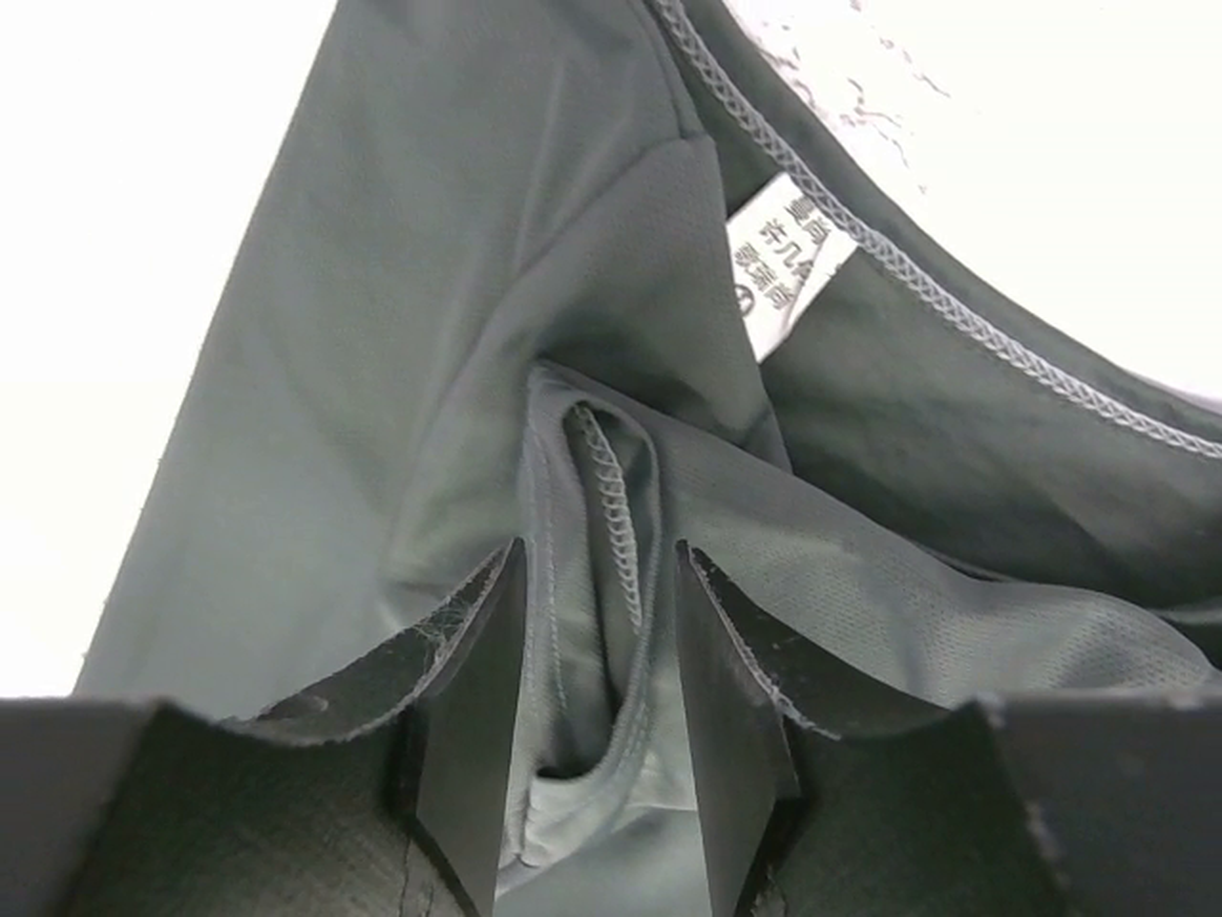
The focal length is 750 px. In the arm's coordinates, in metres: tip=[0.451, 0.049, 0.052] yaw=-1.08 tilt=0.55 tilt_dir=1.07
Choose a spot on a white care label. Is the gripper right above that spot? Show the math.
White care label: at (774, 258)
Where the gripper would land: (624, 523)
Offset right in the picture ≈ 0.026 m
Offset up in the picture ≈ 0.055 m
Picture right, in the arm's axes = (cos(yaw), sin(yaw)) = (cos(-1.08), sin(-1.08)) = (0.471, -0.882)
Picture up, in the arm's axes = (-sin(yaw), cos(yaw)) = (0.882, 0.471)
Move = offset right × picture right + offset up × picture up = 0.026 × (0.471, -0.882) + 0.055 × (0.882, 0.471) = (0.061, 0.003) m
Target = tip + move = (0.451, 0.049) + (0.061, 0.003) = (0.512, 0.052) m
Distance to move = √(0.061² + 0.003²) = 0.061 m
Lined up (within 0.02 m)? 0.061 ≥ 0.02, so no
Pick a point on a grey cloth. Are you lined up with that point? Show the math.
Grey cloth: at (382, 344)
Where the gripper would land: (624, 523)
Offset right in the picture ≈ -0.069 m
Offset up in the picture ≈ 0.031 m
Picture right, in the arm's axes = (cos(yaw), sin(yaw)) = (cos(-1.08), sin(-1.08)) = (0.471, -0.882)
Picture up, in the arm's axes = (-sin(yaw), cos(yaw)) = (0.882, 0.471)
Move = offset right × picture right + offset up × picture up = -0.069 × (0.471, -0.882) + 0.031 × (0.882, 0.471) = (-0.005, 0.075) m
Target = tip + move = (0.451, 0.049) + (-0.005, 0.075) = (0.446, 0.124) m
Distance to move = √((-0.005)² + 0.075²) = 0.075 m
Lined up (within 0.02 m)? 0.075 ≥ 0.02, so no
